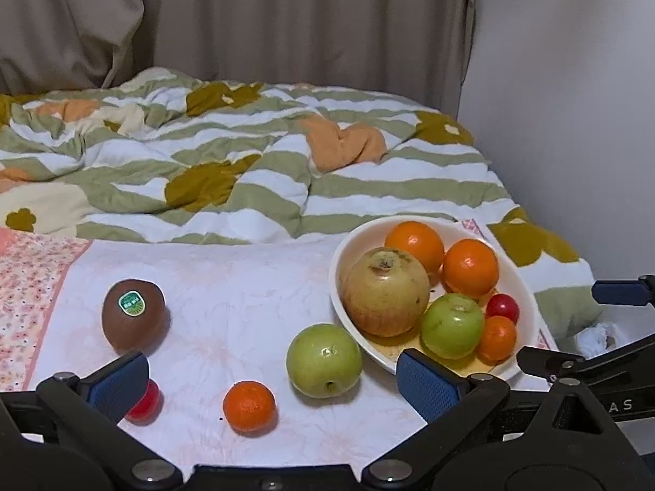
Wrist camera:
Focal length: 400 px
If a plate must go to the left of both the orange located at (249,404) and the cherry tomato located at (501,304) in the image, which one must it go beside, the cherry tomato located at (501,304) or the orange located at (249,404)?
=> The orange
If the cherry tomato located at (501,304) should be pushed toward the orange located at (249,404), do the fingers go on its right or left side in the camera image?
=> Right
